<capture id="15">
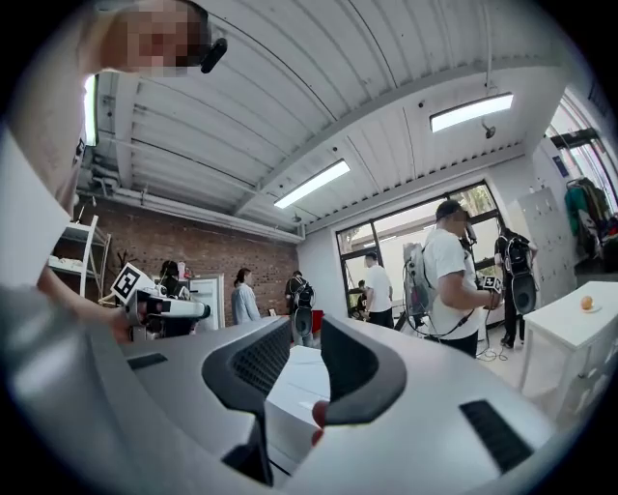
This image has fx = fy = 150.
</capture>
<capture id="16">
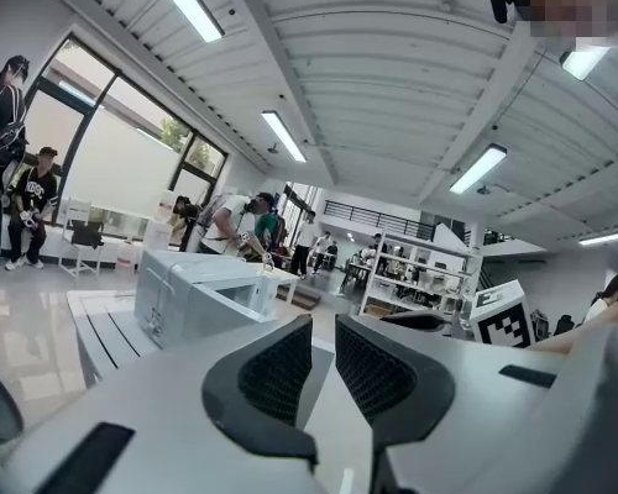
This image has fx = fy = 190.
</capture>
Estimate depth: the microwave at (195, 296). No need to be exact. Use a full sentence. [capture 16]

The z-distance from the camera to the microwave at (195, 296) is 44 centimetres.

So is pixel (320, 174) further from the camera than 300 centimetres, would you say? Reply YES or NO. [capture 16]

YES.

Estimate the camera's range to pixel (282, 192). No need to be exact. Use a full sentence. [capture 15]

Relative to the camera, pixel (282, 192) sits at a depth of 248 centimetres.

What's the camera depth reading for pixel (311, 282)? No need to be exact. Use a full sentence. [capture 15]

Pixel (311, 282) sits 374 centimetres from the camera.

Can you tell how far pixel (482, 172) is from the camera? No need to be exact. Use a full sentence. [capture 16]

The scene depth at pixel (482, 172) is 148 centimetres.

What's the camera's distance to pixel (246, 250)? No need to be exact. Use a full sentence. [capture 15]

Relative to the camera, pixel (246, 250) sits at a depth of 290 centimetres.

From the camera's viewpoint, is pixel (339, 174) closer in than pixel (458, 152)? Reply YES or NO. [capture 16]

NO.

